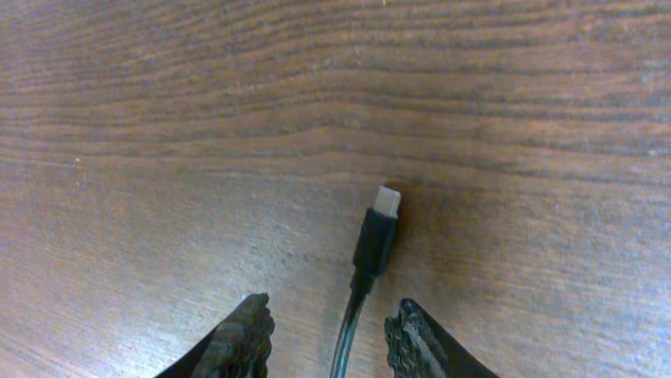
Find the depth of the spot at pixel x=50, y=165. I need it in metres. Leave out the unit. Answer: 0.208
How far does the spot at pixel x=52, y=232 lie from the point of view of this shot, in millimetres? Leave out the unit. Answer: 220
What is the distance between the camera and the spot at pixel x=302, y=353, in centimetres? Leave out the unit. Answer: 13.4
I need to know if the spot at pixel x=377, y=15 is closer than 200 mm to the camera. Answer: Yes.
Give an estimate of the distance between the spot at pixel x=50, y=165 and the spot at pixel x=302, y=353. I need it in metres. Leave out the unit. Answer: 0.195
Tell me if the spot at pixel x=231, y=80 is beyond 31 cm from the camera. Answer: No.
